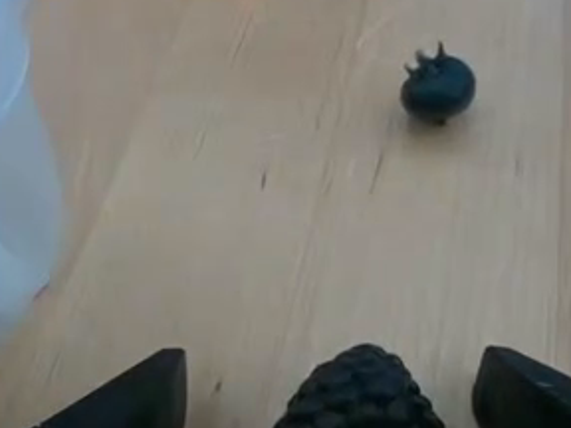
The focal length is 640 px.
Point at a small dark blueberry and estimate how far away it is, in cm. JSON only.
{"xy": [435, 86], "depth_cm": 13.3}
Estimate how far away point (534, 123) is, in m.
0.139
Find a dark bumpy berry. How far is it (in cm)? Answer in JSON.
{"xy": [355, 427], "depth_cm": 9.5}
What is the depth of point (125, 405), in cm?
8.4
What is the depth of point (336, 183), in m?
0.137
